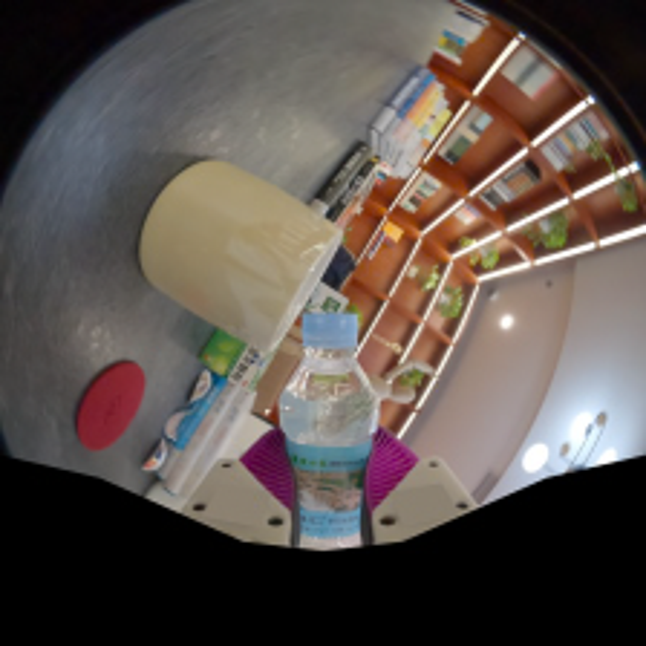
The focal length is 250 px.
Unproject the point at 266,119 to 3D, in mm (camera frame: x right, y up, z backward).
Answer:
(-39, 137, -126)

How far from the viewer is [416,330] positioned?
2.422 meters

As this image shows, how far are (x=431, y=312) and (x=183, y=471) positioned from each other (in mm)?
2714

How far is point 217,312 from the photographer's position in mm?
110

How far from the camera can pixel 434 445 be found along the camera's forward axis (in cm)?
201.6

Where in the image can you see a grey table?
[102,174]

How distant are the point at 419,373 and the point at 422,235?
1445 millimetres

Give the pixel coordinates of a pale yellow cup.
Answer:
(232, 249)

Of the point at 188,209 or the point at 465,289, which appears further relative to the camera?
the point at 465,289

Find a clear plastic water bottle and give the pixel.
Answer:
(330, 428)

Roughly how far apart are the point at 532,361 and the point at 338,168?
1.995 metres

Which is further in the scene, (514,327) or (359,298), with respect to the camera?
(359,298)

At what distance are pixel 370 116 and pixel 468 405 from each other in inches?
90.54

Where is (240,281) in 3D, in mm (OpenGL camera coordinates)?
(-35, 17, -100)

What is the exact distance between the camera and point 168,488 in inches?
10.07

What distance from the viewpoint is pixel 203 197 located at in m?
0.097

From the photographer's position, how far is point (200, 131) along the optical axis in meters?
0.086

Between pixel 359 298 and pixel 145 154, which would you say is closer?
pixel 145 154

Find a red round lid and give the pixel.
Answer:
(116, 402)

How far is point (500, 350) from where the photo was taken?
1.880 metres

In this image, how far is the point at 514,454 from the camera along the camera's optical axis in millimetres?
1132
